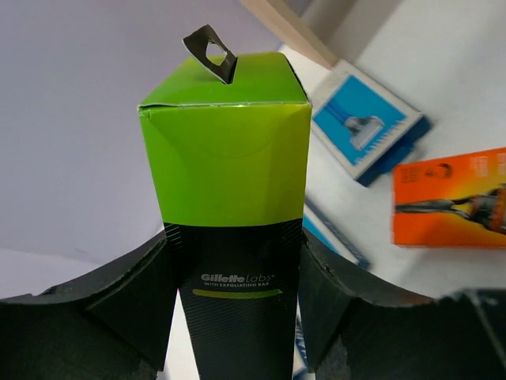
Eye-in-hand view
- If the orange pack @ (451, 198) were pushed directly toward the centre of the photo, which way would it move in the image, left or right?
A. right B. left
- B
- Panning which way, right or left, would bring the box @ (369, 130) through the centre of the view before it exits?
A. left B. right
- B
